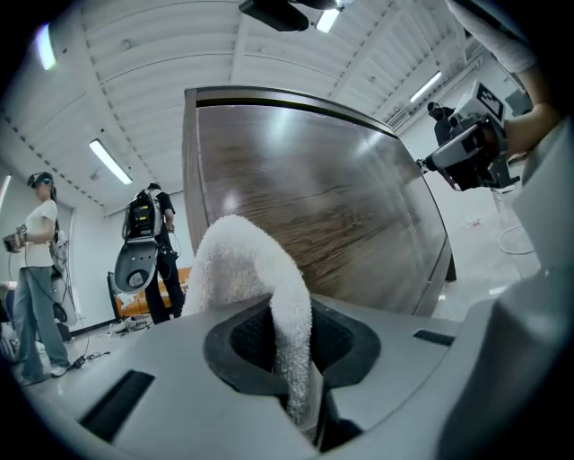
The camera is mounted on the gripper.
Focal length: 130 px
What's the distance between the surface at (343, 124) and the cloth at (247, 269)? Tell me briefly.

approx 15.1 in

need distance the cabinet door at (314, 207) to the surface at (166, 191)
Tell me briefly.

It's about 160.3 in.

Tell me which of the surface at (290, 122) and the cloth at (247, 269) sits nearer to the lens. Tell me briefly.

The cloth at (247, 269) is closest.

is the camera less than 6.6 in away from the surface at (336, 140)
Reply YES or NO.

NO.

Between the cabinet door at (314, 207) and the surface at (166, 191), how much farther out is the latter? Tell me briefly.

98.4 in, approximately.

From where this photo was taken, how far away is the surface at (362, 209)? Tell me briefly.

Looks like 7.8 in.

